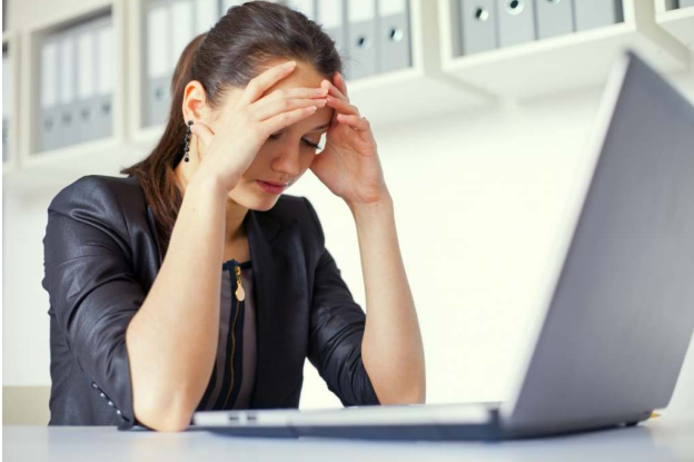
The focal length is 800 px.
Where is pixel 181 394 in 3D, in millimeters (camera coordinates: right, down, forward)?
(-182, 180, 884)

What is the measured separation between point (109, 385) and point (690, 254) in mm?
647

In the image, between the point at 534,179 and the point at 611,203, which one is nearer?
the point at 611,203

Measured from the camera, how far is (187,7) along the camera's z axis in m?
2.24

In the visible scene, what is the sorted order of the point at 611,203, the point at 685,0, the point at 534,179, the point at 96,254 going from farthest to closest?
the point at 534,179 → the point at 685,0 → the point at 96,254 → the point at 611,203

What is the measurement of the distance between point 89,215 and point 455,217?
119 centimetres

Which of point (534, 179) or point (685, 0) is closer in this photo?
point (685, 0)

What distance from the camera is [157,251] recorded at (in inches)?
46.5

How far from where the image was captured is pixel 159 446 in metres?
0.65

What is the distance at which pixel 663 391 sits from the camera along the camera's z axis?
27.0 inches

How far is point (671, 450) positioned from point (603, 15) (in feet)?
4.26

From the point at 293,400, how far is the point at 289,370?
2.6 inches

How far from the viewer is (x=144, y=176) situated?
1294 millimetres

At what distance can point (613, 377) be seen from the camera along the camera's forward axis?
57 cm

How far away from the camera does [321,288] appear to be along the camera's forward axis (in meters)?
1.44

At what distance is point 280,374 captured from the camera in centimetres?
132

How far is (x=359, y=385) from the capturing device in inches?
49.7

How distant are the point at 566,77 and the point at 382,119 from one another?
1.78 ft

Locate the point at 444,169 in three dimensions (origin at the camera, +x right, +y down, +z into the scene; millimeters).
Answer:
(262, -165, 2158)

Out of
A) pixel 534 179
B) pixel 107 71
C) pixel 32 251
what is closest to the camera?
pixel 534 179

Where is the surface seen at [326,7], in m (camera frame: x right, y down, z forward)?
(-0.05, -0.56, 2.01)

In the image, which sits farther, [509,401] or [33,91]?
[33,91]

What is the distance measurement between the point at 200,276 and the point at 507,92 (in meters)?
1.26
